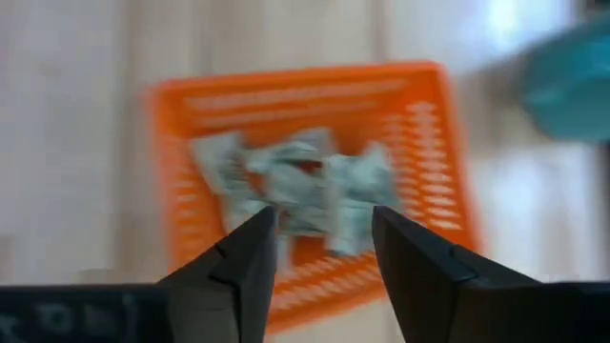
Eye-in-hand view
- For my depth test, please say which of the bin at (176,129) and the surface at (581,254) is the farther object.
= surface at (581,254)
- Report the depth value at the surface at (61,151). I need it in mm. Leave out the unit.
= 164
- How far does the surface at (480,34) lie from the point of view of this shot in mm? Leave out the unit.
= 256
